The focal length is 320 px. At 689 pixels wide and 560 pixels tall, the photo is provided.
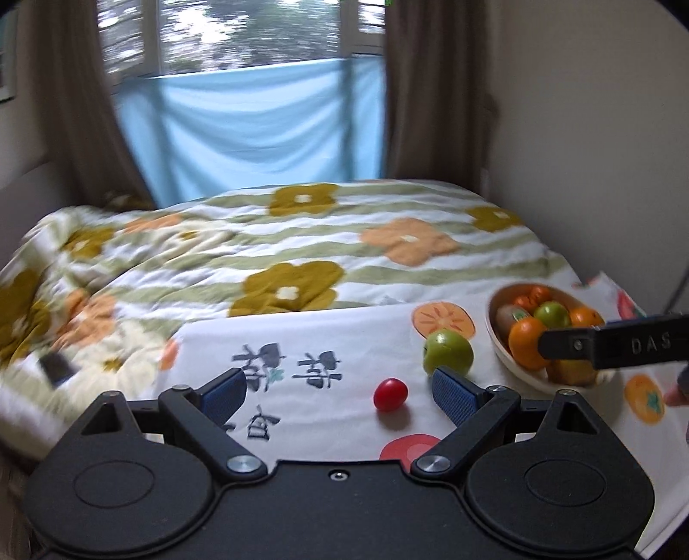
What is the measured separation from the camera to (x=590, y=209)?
81.5cm

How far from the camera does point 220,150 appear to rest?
1.39 m

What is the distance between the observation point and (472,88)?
1197mm

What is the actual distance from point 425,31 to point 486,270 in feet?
3.65

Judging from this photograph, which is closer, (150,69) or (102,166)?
(150,69)

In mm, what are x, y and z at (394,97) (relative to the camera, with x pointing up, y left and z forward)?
(941, -256, 1274)

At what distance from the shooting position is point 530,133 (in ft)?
3.33

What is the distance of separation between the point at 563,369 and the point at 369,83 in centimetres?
154.3

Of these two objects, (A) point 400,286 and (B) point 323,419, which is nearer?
(B) point 323,419

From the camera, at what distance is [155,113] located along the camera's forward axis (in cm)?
118.9

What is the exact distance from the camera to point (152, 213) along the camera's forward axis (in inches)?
44.56

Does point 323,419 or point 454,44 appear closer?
point 323,419

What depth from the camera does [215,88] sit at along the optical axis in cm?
120.3

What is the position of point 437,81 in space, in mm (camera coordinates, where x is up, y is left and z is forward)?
(982, -442, 1159)

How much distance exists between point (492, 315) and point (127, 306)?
861 mm

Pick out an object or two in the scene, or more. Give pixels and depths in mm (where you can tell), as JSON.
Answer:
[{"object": "loose green apple", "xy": [448, 352], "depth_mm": 304}, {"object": "cream bowl", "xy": [495, 336]}, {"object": "small red tomato", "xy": [390, 394], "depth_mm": 294}]

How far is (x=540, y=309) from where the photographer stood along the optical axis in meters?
0.34

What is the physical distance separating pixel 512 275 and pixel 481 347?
52.9 cm
